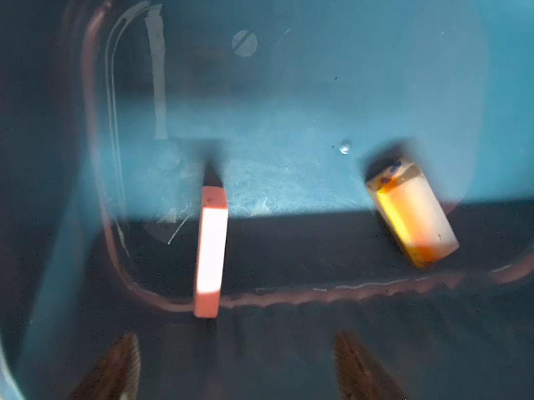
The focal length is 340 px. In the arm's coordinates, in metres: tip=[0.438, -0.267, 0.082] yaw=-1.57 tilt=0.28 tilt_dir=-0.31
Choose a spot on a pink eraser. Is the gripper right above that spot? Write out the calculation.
Pink eraser: pixel (214, 217)
Where the gripper would land: (227, 271)
Error right in the image ≈ -0.004 m
Error up in the image ≈ 0.022 m
Image right, in the arm's axes = (cos(yaw), sin(yaw)) = (cos(-1.57), sin(-1.57)) = (0.001, -1.000)
Image up, in the arm's axes = (-sin(yaw), cos(yaw)) = (1.000, 0.001)
Move = error right × image right + error up × image up = -0.004 × (0.001, -1.000) + 0.022 × (1.000, 0.001) = (0.022, 0.004) m
Goal = tip + move = (0.438, -0.267) + (0.022, 0.004) = (0.460, -0.263) m
Length of the move = √(0.022² + 0.004²) = 0.022 m
Lined up (within 0.02 m)? 0.022 ≥ 0.02, so no
